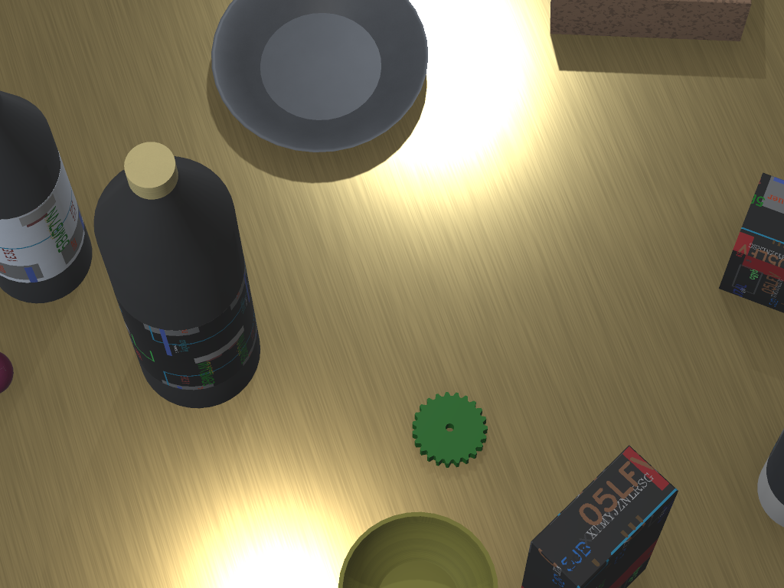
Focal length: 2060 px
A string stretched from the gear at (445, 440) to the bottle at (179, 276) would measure twenty-eight centimetres.
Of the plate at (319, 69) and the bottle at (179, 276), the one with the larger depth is the plate.
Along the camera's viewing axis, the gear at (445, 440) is one hundred forty-six centimetres out.
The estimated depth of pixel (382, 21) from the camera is one hundred fifty-eight centimetres.
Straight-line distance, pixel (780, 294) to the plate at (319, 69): thirty-nine centimetres.
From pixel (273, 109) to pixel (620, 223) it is twenty-eight centimetres.
